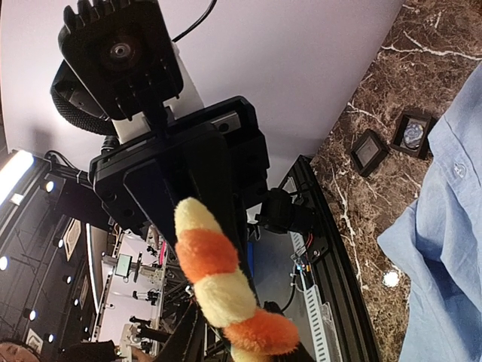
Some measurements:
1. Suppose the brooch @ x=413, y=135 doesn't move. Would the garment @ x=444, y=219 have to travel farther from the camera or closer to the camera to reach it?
Farther
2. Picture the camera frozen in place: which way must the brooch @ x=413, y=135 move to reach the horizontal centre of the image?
Left
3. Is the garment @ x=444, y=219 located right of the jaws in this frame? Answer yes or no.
Yes
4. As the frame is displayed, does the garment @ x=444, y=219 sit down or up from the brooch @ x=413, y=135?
Down
